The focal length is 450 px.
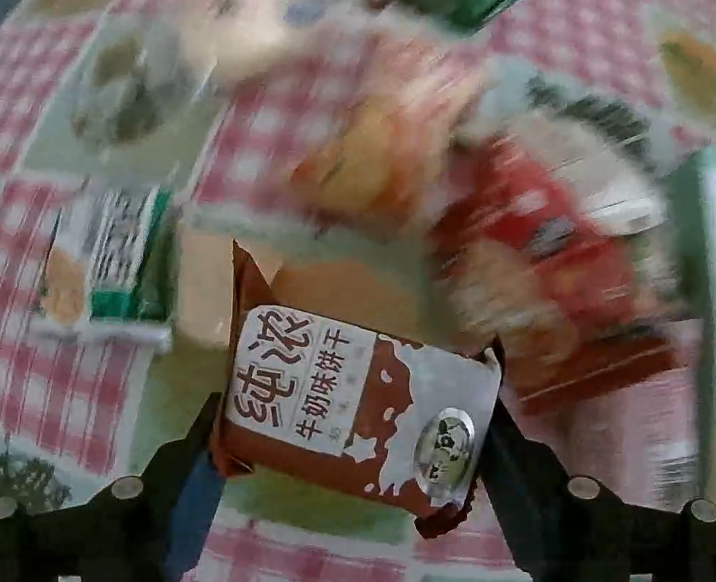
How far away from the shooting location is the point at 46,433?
0.15 metres

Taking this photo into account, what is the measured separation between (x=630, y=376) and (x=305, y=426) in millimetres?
98

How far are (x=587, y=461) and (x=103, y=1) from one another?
39.0 cm

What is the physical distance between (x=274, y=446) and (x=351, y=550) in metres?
0.08

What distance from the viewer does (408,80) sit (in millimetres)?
159

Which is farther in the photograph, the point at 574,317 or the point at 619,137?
the point at 619,137

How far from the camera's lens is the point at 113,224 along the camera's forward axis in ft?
0.51

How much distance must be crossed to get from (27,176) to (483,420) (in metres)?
0.25

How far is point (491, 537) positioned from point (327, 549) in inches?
2.52

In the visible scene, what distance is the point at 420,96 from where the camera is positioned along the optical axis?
0.526 ft

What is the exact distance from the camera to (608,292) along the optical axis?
0.401 ft

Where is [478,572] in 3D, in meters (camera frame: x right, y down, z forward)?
(0.048, 0.111, 0.147)

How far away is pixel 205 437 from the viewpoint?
0.313 feet

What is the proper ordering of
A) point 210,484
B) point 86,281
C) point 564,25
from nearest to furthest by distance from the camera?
point 210,484 < point 86,281 < point 564,25

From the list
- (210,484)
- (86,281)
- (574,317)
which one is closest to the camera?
(210,484)

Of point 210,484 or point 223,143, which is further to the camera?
point 223,143

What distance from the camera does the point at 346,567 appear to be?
147 mm

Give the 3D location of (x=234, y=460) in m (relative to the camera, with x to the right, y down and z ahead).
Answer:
(-0.030, 0.041, 0.101)

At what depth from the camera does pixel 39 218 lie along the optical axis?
0.604 ft

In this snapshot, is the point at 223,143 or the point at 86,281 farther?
the point at 223,143

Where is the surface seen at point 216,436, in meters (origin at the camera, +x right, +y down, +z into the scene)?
(-0.033, 0.034, 0.097)

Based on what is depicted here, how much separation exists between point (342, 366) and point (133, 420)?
4.40 inches

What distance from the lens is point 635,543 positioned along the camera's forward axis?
0.06 metres
